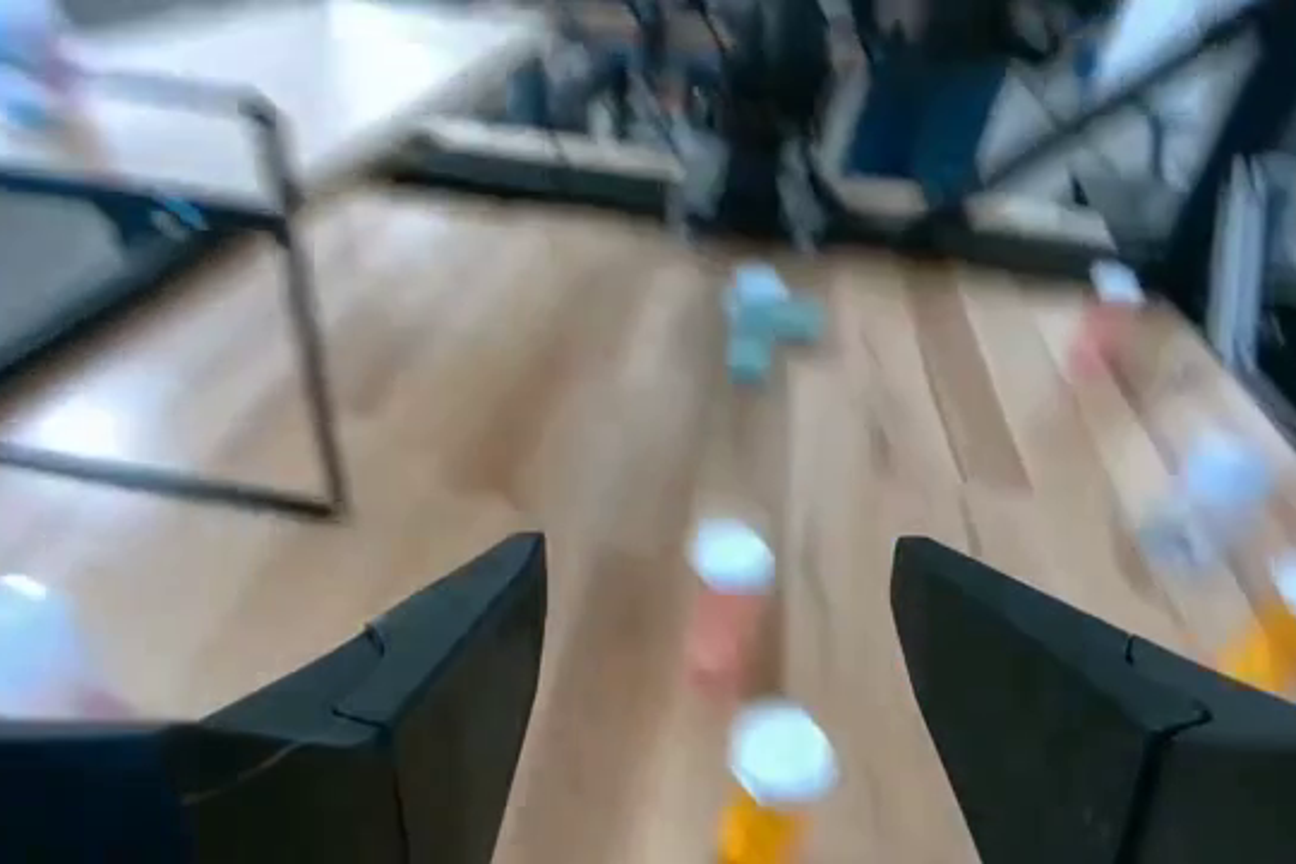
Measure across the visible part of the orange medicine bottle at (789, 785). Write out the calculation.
Real span ≈ 2.5 cm
Edges: (735, 780), (828, 790)
Span in pixels = √((828 − 735)² + (790 − 780)²) = 94 px
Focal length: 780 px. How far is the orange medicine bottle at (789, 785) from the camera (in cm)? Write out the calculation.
Distance = focal length × real span / span in pixels = 780 × 2.5 / 94 = 20.7 cm
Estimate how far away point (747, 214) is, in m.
0.650
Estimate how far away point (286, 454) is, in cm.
38.3
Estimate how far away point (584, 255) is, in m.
0.606
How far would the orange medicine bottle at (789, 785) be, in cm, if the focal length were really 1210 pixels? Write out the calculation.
Distance = focal length × real span / span in pixels = 1210 × 2.5 / 94 = 32.2 cm
